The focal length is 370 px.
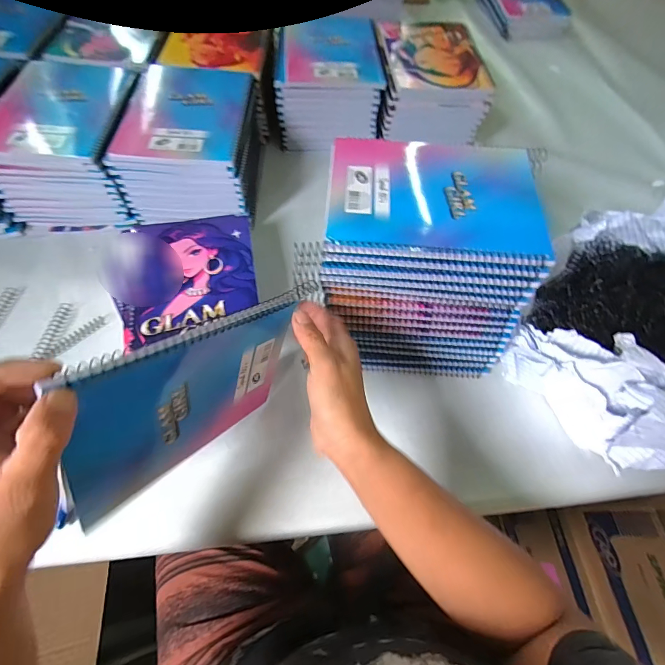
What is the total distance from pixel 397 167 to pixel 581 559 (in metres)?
0.75

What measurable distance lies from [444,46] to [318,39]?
20.5cm

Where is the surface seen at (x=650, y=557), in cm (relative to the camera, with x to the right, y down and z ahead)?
(46.3, 32.8, 53.3)

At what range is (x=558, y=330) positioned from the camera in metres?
0.41

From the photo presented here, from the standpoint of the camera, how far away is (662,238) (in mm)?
436

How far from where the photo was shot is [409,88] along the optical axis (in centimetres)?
53.9

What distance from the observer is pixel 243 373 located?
33.9cm

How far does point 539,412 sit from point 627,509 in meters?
0.32

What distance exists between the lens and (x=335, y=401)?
0.26 metres

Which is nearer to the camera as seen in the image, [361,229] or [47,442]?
[47,442]

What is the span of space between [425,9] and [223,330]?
40.06 inches

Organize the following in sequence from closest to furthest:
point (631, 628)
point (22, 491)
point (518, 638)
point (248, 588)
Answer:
point (22, 491) < point (518, 638) < point (248, 588) < point (631, 628)

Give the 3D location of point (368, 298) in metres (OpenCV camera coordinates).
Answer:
(0.036, -0.034, 0.363)

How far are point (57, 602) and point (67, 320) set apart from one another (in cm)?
38.1

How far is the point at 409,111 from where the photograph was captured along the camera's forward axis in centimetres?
56.4

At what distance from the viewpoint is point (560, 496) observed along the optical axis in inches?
15.32

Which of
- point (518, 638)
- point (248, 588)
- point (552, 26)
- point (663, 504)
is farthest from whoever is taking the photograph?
point (552, 26)

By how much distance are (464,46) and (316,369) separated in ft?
2.04

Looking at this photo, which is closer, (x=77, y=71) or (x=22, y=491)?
(x=22, y=491)

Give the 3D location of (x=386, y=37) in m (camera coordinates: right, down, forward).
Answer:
(0.089, -0.487, 0.603)

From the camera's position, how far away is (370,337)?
404 mm

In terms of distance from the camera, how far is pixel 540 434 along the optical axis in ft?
1.36
